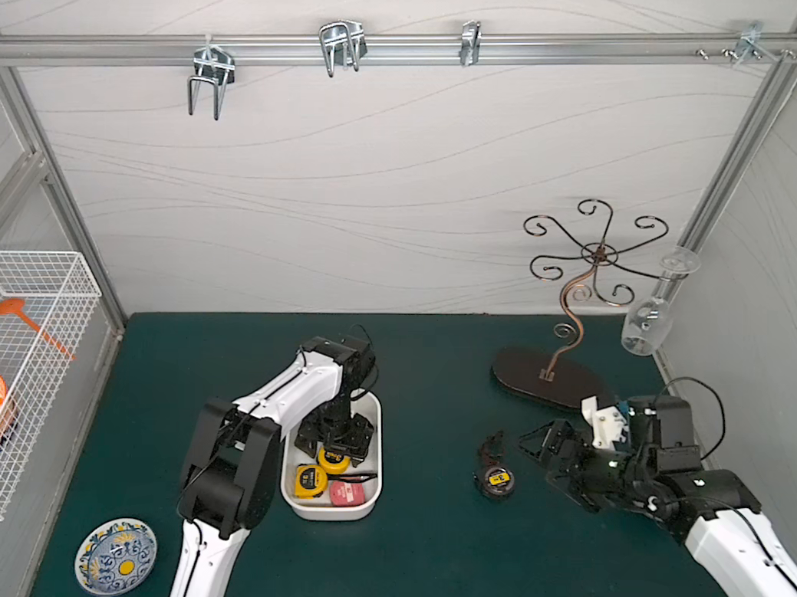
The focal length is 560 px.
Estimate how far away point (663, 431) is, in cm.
61.0
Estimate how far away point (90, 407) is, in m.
1.137
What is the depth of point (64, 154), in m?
0.961
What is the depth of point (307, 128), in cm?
94.4
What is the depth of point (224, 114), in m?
0.774
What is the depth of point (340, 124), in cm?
93.9
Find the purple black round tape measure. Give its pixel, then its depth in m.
(499, 479), 0.944 m
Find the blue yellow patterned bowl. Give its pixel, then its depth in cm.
(120, 552), 88.5 cm
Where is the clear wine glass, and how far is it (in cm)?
(645, 323), 90.5 cm
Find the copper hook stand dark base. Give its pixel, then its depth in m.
(559, 375), 1.109 m
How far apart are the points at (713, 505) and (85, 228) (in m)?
1.091
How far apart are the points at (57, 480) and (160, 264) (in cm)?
46.1
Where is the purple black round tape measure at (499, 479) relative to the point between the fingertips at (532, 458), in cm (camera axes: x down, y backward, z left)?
5.7, -13.8, 1.4
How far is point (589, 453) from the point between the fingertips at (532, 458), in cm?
10.5
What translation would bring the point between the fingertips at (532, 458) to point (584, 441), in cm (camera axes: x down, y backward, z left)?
-3.7, 9.5, -3.8
